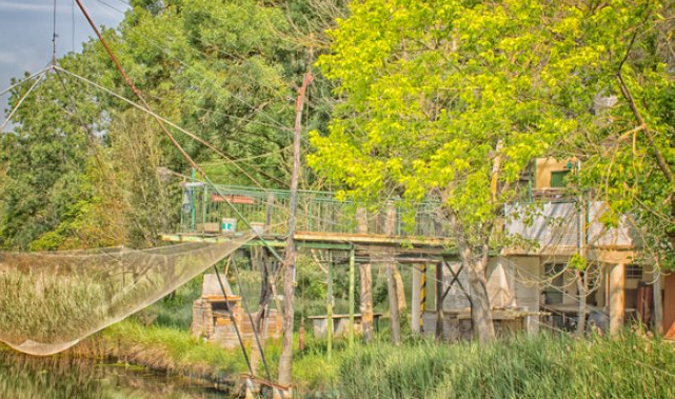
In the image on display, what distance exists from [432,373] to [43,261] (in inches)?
288

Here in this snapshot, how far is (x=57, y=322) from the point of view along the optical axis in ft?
72.2

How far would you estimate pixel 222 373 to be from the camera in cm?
2136

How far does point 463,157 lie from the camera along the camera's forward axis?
1790cm

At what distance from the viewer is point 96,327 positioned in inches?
619

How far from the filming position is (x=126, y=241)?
29550 mm

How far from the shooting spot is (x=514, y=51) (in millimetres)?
17454

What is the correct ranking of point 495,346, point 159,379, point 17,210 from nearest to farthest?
point 495,346, point 159,379, point 17,210

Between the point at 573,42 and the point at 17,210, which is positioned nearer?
the point at 573,42

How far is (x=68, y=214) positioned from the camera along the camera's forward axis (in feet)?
114

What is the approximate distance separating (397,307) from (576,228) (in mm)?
4724

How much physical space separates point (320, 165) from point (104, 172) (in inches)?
535

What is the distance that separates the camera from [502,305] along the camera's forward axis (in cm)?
2414

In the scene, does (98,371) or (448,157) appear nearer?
(448,157)

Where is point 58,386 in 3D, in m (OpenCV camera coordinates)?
(-6.13, 4.12, 21.16)

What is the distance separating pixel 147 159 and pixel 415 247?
10984mm

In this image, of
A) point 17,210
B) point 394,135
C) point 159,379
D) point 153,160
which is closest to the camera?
point 394,135

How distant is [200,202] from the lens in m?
21.9

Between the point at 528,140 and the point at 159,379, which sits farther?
the point at 159,379

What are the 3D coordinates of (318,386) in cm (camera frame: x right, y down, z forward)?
(-37, 370, 1892)

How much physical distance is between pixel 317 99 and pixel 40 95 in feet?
44.6

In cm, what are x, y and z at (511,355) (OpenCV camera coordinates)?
(275, 246, 1507)

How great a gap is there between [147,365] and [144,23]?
13.1m
